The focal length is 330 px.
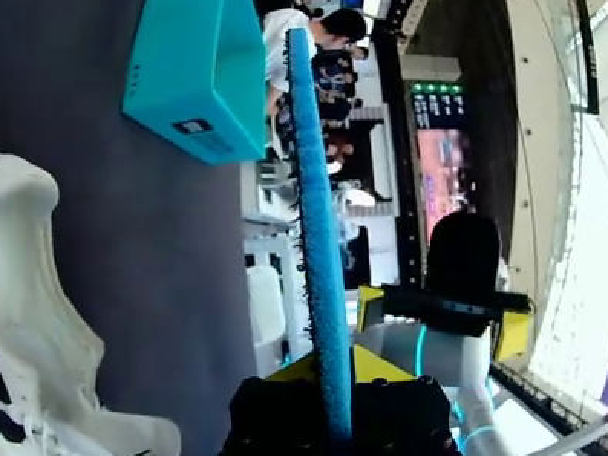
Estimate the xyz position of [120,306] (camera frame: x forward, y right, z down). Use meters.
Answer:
(0.359, -0.237, 0.100)

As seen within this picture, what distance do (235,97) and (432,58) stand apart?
793.7 centimetres

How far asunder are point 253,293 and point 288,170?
140.9 cm

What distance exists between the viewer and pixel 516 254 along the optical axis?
5.176m

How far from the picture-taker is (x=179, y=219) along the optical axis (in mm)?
565

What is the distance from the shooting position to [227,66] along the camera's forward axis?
730mm

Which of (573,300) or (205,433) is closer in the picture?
(205,433)

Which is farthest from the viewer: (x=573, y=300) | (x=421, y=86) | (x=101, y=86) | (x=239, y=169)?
(x=421, y=86)

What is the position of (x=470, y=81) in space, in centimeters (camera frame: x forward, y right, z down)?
(613.3, 372.3, -336.4)

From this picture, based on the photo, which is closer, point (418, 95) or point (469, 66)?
point (469, 66)

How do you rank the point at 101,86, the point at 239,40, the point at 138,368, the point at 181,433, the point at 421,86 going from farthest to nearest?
the point at 421,86, the point at 239,40, the point at 181,433, the point at 138,368, the point at 101,86

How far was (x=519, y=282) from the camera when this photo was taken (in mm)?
5102

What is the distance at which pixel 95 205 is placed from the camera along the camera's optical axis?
1.068 feet

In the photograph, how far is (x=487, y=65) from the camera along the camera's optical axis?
5.419 meters

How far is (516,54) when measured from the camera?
4.346 meters

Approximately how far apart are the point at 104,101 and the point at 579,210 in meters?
6.340

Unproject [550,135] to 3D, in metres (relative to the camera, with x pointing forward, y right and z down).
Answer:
(4.402, 4.369, -1.680)

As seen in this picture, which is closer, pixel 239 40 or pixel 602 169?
pixel 239 40

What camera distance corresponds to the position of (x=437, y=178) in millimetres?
6878

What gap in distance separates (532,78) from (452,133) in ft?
8.452

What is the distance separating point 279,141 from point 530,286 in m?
5.377

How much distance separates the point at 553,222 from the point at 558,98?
92.10 inches

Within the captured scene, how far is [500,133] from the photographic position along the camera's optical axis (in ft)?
18.069
